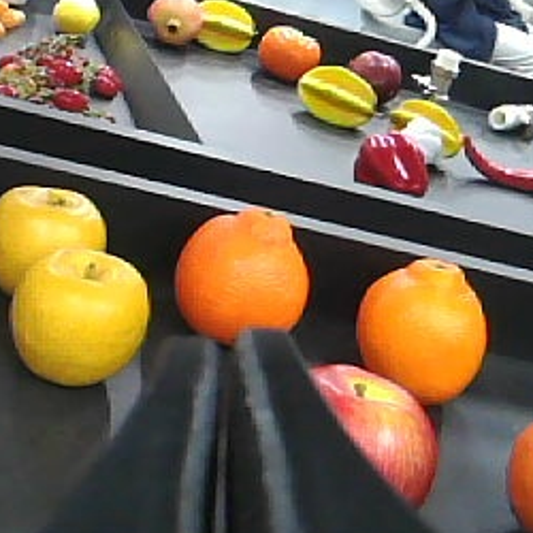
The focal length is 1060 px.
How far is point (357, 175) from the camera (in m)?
1.131
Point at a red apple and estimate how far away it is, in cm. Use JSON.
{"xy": [386, 421], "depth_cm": 55.3}
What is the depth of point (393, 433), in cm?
54.8
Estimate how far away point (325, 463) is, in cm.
8.8
